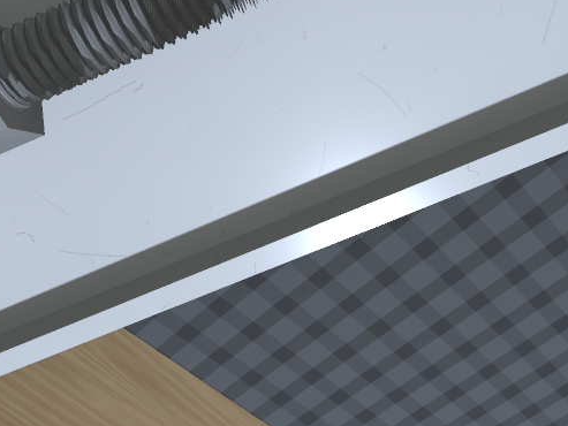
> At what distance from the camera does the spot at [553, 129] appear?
14.4 cm.
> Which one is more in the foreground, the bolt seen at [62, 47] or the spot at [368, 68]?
The bolt seen at [62, 47].
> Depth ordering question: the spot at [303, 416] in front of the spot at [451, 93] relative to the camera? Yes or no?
No.
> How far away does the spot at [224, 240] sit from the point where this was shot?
16.2 cm.
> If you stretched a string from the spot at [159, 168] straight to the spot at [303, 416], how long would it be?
10.3 cm.
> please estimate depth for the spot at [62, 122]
14.2 cm.
